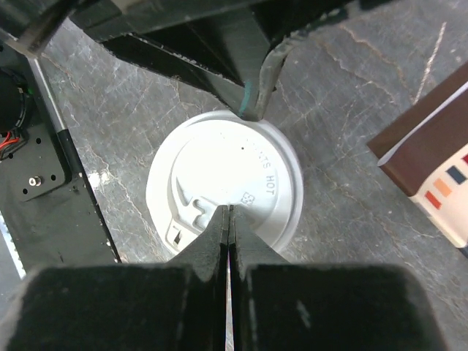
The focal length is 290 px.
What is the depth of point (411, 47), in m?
0.212
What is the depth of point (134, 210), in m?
0.281
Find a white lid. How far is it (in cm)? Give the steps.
Pixel: (227, 183)
Endpoints: (147, 182), (302, 181)
Span in the image = √((302 - 147)² + (182 - 181)²) = 155 px
Physical span ≈ 8.4 cm
Depth = focal length · physical span / span in the image = 290 · 8.4 / 155 = 15.7 cm
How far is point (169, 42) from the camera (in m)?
0.087
